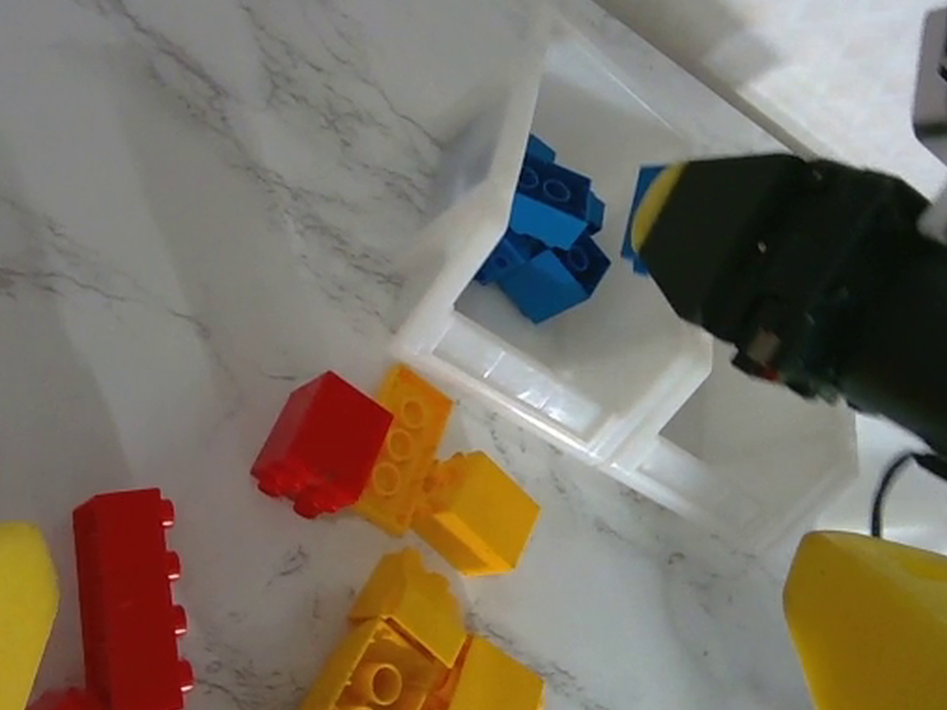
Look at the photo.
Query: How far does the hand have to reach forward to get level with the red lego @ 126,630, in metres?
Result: Around 0.066 metres.
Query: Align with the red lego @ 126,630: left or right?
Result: Left.
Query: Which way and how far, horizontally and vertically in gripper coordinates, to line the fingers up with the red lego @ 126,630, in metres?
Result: 0.082 metres left, 0.099 metres down.
